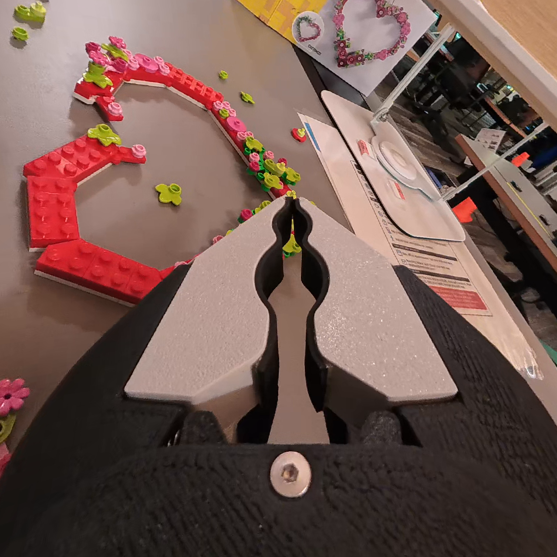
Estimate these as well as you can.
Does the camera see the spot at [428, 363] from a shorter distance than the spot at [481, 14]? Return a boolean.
True
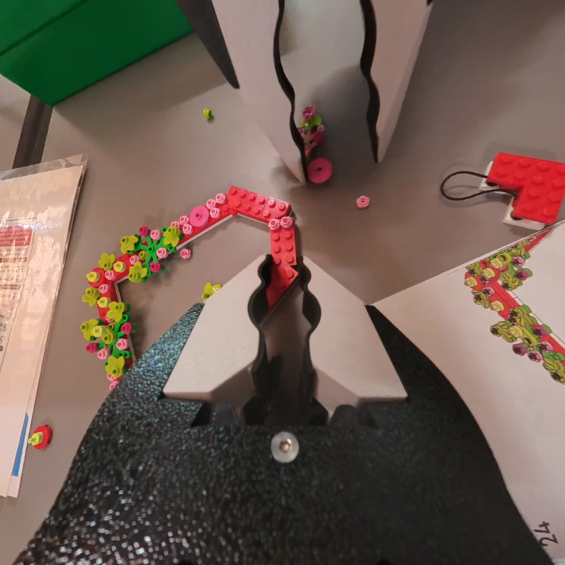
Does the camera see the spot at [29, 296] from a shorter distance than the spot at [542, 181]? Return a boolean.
False
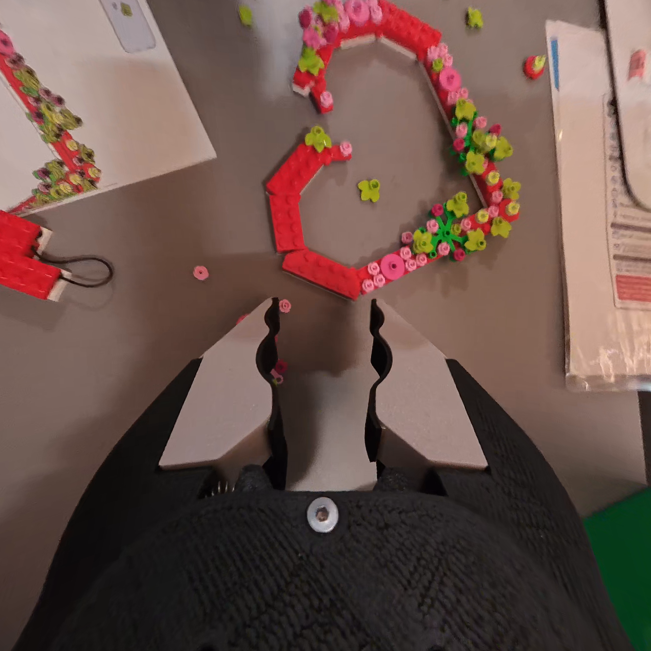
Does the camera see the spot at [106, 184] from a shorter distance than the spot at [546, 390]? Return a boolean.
True
